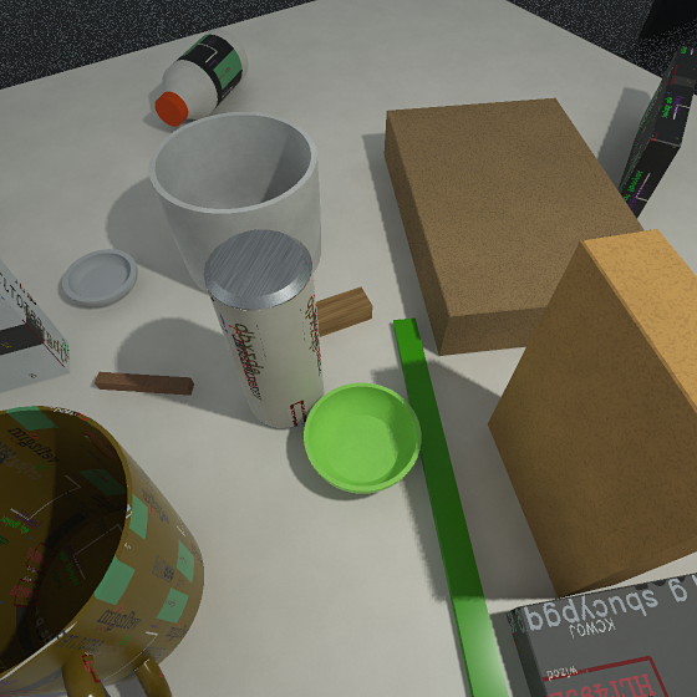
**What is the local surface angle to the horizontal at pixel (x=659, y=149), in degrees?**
Roughly 90 degrees.

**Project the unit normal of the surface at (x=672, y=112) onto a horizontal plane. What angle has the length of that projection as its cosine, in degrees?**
Roughly 90 degrees.

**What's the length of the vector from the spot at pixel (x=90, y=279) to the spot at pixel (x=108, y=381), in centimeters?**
Roughly 11.1 cm.

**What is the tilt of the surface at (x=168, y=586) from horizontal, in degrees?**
Roughly 88 degrees.

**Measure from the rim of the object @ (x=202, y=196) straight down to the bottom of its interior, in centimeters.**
Roughly 9.1 cm.

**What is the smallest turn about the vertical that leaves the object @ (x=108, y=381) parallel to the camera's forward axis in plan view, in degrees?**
Roughly 85 degrees.

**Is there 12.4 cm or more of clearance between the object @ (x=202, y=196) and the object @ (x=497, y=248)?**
No.

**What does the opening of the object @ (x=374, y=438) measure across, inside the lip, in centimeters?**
Roughly 6.7 cm.

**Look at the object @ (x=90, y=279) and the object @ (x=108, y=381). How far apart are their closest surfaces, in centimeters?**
Roughly 6.4 cm.

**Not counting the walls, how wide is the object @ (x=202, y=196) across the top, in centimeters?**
Roughly 11.0 cm.

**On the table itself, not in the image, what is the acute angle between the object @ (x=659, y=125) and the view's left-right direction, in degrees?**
Roughly 62 degrees.

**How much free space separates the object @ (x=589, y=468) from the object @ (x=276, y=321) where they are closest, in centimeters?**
Roughly 11.3 cm.

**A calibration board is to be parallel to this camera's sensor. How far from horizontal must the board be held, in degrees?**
Roughly 35 degrees.

